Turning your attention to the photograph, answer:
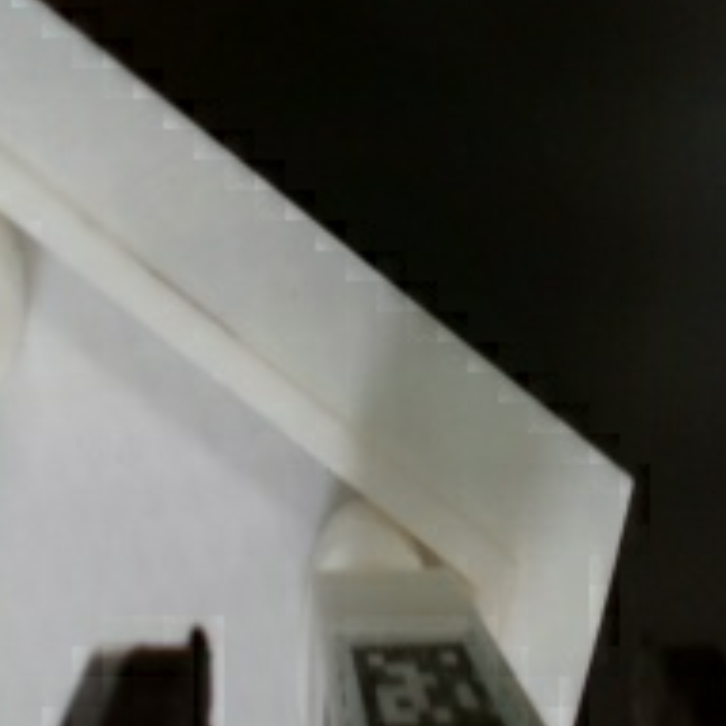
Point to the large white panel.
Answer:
[180,366]

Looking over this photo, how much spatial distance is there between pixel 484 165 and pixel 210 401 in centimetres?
7.9

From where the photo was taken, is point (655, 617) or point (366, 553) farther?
point (655, 617)

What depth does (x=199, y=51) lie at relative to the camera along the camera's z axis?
0.155 metres

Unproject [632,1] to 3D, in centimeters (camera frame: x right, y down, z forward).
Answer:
(7.0, -5.3, 15.5)

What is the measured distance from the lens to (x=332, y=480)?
0.158 meters

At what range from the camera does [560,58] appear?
0.510ft

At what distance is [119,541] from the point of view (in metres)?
0.158

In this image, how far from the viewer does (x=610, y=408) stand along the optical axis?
6.21 inches

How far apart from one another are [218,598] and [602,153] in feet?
0.394

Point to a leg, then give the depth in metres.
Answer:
(439,678), 0.094 metres

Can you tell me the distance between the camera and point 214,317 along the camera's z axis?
13.1 centimetres

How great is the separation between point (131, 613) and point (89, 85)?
76 mm

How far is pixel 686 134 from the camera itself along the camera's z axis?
156 mm

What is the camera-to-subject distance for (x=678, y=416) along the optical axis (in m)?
0.158

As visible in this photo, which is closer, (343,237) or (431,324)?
(431,324)

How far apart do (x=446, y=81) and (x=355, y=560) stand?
0.073 m

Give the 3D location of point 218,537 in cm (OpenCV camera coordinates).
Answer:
(-3.8, 2.6, 15.8)
